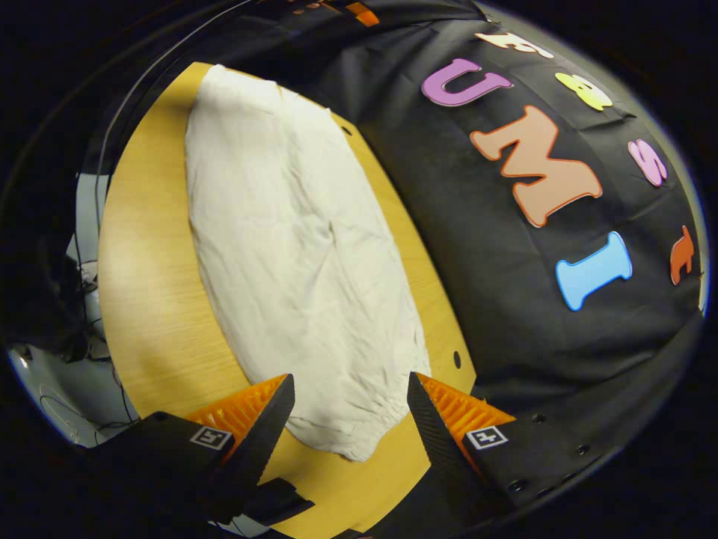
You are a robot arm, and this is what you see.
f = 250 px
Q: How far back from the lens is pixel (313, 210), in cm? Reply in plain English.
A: In this image, the depth of pixel (313, 210) is roughly 32.2 cm.
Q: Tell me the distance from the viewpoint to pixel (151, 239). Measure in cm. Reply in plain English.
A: The range from the camera to pixel (151, 239) is 14.1 cm.
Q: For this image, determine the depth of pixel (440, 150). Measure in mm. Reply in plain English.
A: Pixel (440, 150) lies at roughly 702 mm from the camera.
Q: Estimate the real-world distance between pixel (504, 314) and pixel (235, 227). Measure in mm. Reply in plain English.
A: As the crow flies, pixel (504, 314) to pixel (235, 227) is 733 mm.
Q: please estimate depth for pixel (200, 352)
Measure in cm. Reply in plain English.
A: The depth of pixel (200, 352) is 14.1 cm.
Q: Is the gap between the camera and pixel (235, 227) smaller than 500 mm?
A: Yes.
